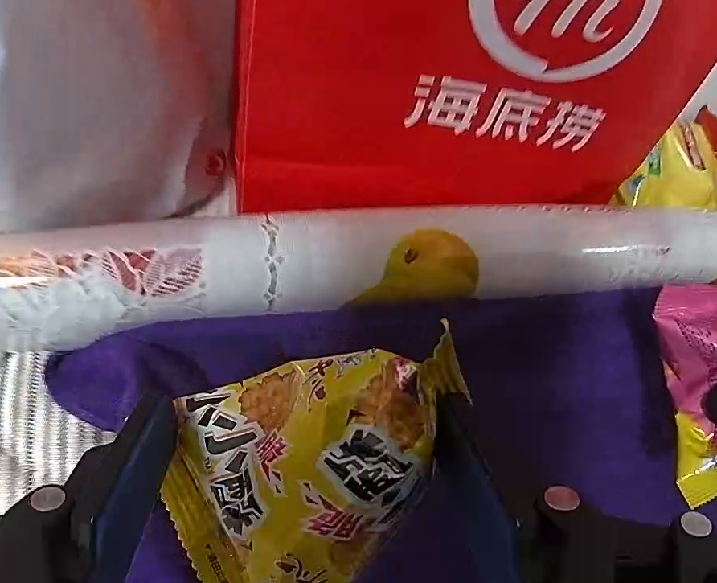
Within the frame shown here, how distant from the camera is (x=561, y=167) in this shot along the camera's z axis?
22.8 centimetres

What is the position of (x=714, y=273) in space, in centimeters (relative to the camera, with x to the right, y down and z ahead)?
(22.5, -0.8, 25.0)

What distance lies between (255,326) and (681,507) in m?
0.225

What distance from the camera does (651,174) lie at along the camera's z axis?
0.940ft

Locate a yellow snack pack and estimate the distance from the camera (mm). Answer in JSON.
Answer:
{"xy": [313, 480], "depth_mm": 96}

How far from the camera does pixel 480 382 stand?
0.713 ft

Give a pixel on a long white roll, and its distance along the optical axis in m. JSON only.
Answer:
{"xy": [280, 271], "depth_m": 0.167}

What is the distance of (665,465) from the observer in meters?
0.209

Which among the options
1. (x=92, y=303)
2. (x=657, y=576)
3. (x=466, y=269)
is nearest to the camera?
(x=657, y=576)

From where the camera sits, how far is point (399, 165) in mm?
212

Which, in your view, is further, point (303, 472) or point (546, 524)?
point (303, 472)

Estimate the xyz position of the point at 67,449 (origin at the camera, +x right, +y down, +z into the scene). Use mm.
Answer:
(-116, 66, 167)

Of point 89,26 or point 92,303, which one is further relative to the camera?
point 92,303

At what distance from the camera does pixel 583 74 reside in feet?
0.579

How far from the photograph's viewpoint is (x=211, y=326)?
0.169m

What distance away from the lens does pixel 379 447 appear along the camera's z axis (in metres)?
0.097

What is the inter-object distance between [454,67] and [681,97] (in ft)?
0.433

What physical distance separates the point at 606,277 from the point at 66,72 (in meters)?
0.236

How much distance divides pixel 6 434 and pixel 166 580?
0.100 metres
